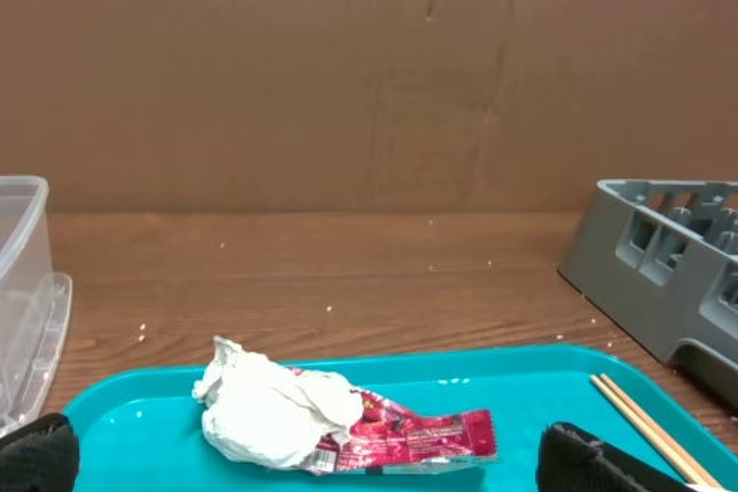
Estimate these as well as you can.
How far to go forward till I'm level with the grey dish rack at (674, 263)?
about 30 cm

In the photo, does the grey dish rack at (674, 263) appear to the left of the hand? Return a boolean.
false

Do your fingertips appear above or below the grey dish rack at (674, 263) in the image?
below

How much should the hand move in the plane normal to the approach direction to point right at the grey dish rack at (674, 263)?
31 cm right; 10 cm down

